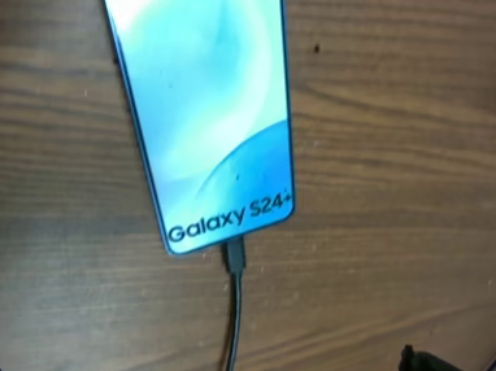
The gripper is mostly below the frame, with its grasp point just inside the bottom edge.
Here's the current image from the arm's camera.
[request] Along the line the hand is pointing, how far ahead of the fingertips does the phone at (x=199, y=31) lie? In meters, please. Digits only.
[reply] 0.121
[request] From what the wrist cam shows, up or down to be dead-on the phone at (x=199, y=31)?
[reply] up
